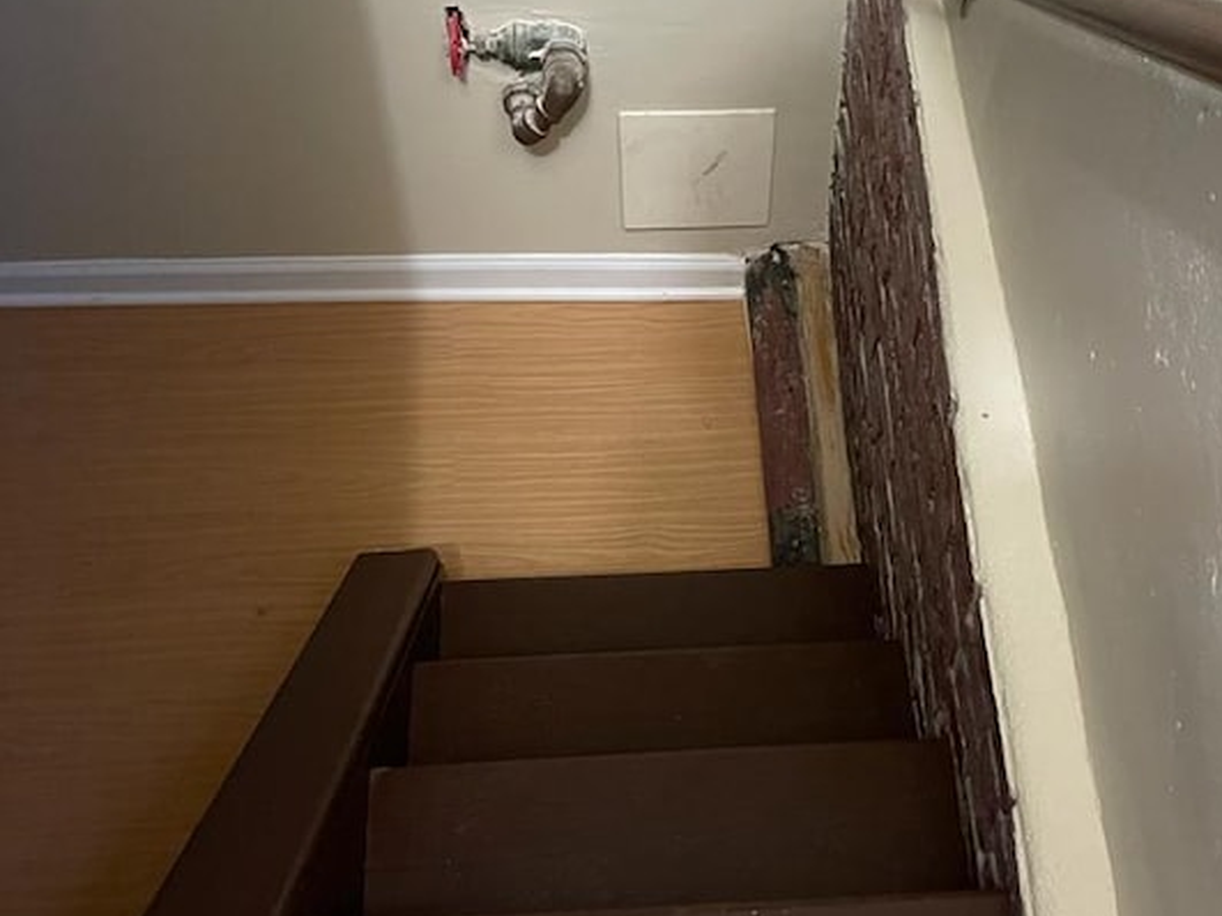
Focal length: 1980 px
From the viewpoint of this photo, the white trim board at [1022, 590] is 1.67 meters away.
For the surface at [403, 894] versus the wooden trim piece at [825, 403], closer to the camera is the surface at [403, 894].
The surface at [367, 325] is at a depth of 2.64 meters.
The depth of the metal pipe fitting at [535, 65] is 2.34 meters.
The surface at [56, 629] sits 2.38 meters from the camera.
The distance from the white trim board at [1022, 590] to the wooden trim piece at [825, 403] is 0.98 meters.
